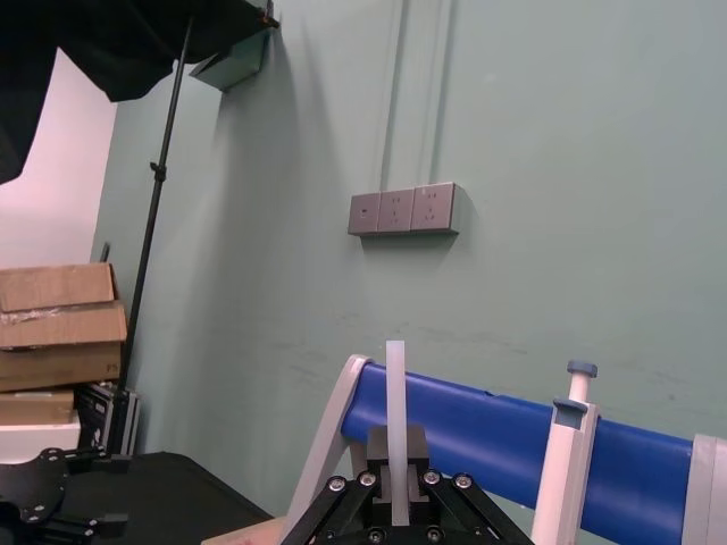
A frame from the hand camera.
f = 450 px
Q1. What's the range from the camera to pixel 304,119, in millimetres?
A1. 1210 mm

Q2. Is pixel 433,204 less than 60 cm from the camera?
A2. Nope

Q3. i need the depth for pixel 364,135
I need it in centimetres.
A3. 104.0 cm

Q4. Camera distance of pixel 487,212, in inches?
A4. 31.0 in

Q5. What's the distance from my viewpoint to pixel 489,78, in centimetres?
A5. 82.3 cm

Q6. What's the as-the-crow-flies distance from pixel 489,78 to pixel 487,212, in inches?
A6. 10.1 in

